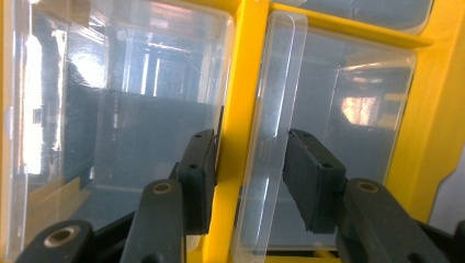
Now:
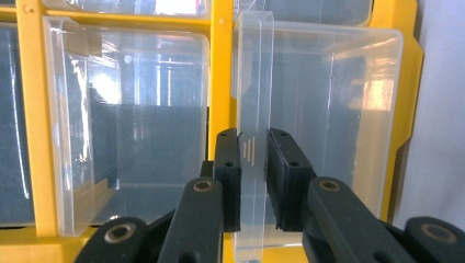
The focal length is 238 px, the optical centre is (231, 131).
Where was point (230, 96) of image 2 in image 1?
[255, 94]
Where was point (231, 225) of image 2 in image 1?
on the gripper
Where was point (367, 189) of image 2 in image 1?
hidden
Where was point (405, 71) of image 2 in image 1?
[463, 92]
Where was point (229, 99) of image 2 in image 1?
[254, 96]
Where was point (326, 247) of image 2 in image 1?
on the gripper
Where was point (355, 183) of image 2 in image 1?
hidden
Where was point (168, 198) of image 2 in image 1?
hidden
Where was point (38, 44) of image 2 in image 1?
out of view
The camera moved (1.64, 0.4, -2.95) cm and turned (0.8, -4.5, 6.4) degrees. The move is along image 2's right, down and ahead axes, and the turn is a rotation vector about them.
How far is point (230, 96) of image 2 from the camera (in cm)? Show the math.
Match in image 1: (255, 94)
Lens distortion: small
Corrected for the turn = (255, 94) rotated by (-0.8, 4.5, -6.4) degrees = (270, 94)
Disparity in x = 270 - 230 = 40 px
Pixels from centre = 270 - 231 = 39 px
Depth = (focal length * move right - pixels from centre * move ahead) / disparity = (238 * 1.64 - 39 * (-2.95)) / 40 = (390.32 - (-115.05)) / 40 = 505.37 / 40 = 12.6 cm
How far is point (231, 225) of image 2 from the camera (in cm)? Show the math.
Match in image 1: it moves with the camera, so can't triangulate
Depth by eye ≈ 7.7 cm
